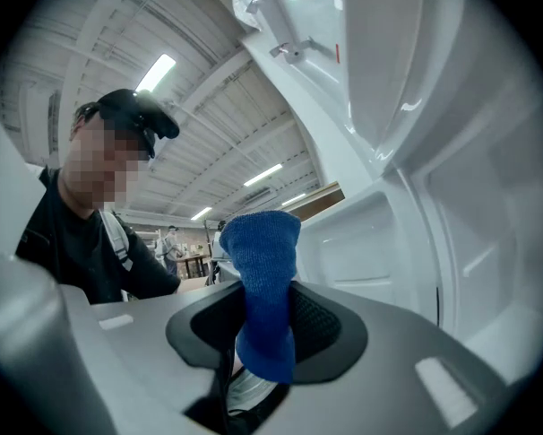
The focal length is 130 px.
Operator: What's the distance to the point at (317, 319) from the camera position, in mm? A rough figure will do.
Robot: 60 mm
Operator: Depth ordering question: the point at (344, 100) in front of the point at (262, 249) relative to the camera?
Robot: no
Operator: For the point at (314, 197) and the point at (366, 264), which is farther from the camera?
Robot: the point at (314, 197)
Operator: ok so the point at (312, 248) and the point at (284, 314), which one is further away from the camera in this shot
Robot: the point at (312, 248)
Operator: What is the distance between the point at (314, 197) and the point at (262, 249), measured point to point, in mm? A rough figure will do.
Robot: 1186 mm
